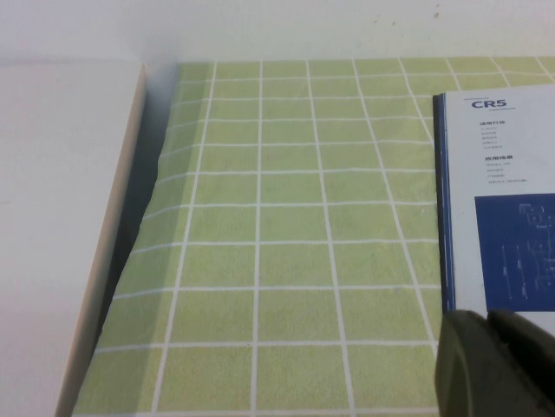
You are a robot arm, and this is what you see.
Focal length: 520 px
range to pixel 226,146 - 43 cm.
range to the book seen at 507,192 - 39 cm.
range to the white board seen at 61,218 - 37 cm.
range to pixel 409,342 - 27 cm.
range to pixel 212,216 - 36 cm.
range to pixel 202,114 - 48 cm.
